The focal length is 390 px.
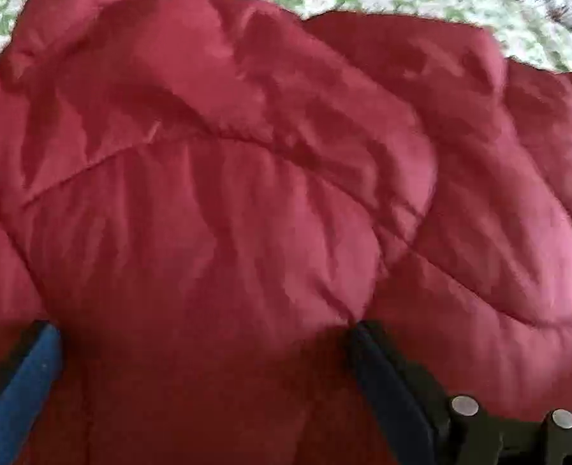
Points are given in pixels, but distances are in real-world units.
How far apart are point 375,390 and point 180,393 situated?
52mm

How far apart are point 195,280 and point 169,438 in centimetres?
4.6

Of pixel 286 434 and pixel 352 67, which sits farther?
pixel 352 67

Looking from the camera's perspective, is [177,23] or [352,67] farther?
[352,67]

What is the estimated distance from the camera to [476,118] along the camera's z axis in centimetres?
18.0

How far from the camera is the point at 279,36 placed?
0.592ft

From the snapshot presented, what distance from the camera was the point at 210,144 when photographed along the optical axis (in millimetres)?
135

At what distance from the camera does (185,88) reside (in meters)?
0.142

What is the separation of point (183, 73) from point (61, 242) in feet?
0.272

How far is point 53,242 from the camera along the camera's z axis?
0.107m

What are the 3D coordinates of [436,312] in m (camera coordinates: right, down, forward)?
(0.052, 0.027, 0.126)

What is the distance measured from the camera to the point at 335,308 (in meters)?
0.121

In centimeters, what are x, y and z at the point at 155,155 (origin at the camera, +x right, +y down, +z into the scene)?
(-4.4, -2.6, 12.8)

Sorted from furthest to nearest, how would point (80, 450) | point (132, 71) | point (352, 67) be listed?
point (352, 67) > point (132, 71) > point (80, 450)

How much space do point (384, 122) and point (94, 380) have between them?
0.485 ft

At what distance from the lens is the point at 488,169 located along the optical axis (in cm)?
16.1

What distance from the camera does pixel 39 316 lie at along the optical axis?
0.323 feet

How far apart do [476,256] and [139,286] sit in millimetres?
119

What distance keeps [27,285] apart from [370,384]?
105 millimetres

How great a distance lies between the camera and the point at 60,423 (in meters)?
0.087

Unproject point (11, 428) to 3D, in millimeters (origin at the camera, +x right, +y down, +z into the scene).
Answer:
(-57, 45, 63)

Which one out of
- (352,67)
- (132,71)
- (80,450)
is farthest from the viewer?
(352,67)

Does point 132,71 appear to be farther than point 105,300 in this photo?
Yes
